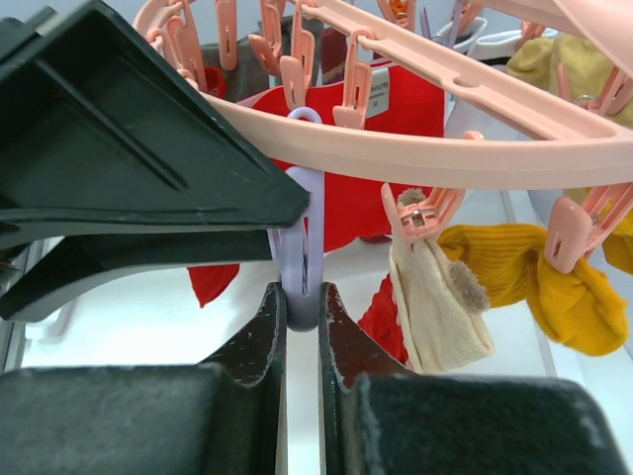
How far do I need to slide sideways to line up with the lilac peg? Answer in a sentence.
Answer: It's 0.2 centimetres left.
